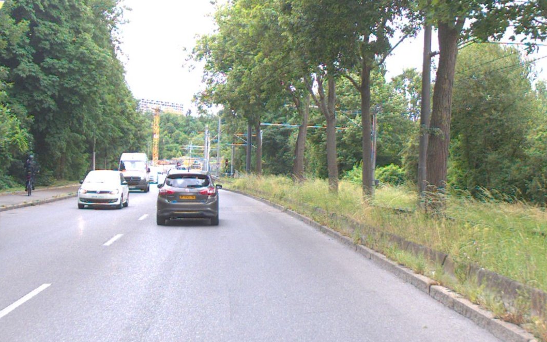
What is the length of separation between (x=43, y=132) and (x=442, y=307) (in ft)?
148

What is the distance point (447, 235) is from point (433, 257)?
713mm

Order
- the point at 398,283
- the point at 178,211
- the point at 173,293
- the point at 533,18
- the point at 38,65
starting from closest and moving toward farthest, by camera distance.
the point at 173,293 < the point at 398,283 < the point at 533,18 < the point at 178,211 < the point at 38,65

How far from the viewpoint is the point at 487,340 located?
778 centimetres

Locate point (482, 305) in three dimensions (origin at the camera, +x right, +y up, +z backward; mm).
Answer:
(2229, -1374, -8967)

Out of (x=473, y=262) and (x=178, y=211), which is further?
(x=178, y=211)

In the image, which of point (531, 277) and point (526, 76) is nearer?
point (531, 277)

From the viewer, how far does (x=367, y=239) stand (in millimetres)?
16242

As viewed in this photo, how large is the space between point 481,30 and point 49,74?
129ft

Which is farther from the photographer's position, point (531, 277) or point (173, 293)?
point (173, 293)

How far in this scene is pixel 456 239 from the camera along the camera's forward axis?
41.0 ft

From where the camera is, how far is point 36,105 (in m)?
47.8

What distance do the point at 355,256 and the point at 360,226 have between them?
1792mm

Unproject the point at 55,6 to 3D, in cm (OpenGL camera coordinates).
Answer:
(-1306, 938, -4983)

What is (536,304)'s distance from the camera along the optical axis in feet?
26.9

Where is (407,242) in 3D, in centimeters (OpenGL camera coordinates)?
(231, -117, -1439)

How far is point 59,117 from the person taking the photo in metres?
50.5

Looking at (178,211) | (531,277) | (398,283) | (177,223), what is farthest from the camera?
(177,223)

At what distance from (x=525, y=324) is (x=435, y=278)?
2940 millimetres

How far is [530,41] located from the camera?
1470cm

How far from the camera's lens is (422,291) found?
10958mm

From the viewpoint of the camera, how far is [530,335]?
7.40m

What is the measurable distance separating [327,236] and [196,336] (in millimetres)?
12233
